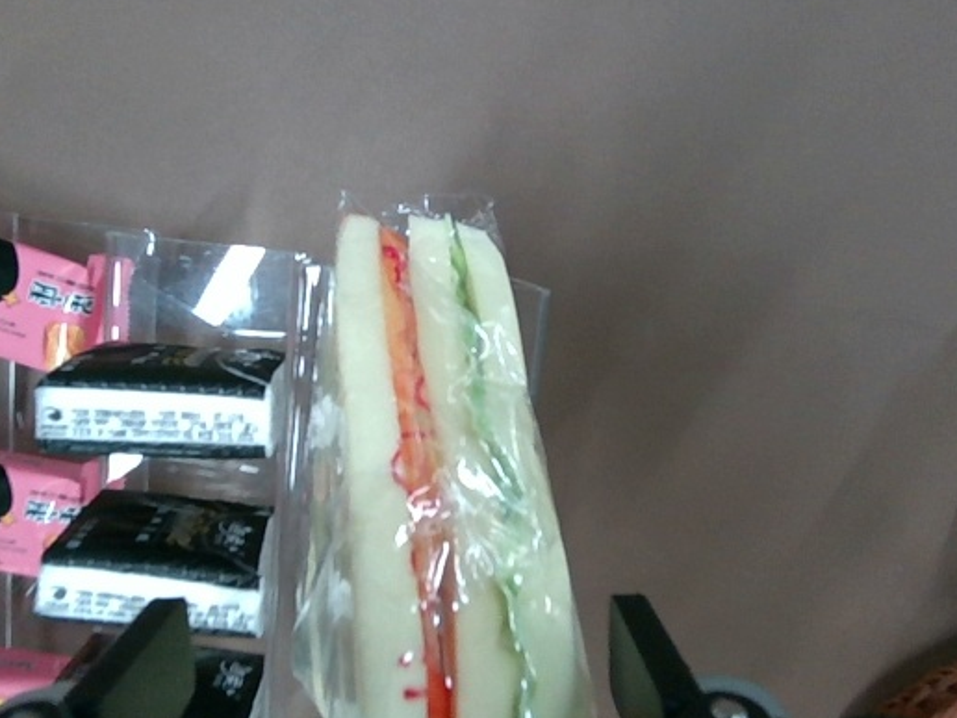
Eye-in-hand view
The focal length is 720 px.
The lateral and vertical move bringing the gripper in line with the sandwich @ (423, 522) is 0.4 centimeters right and 1.9 centimeters up.
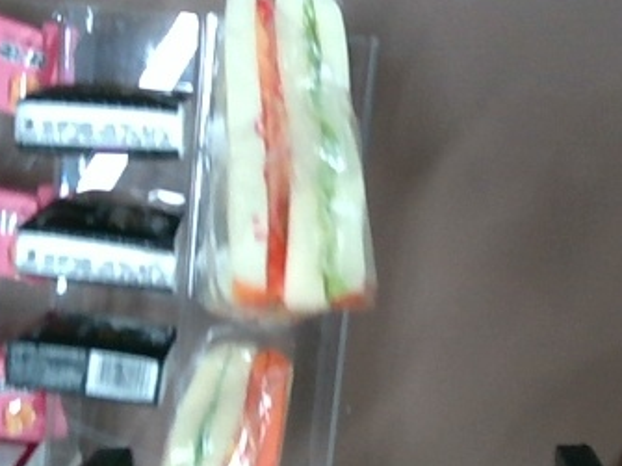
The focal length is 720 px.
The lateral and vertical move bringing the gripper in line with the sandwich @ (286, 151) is 2.9 centimeters left and 6.0 centimeters up.
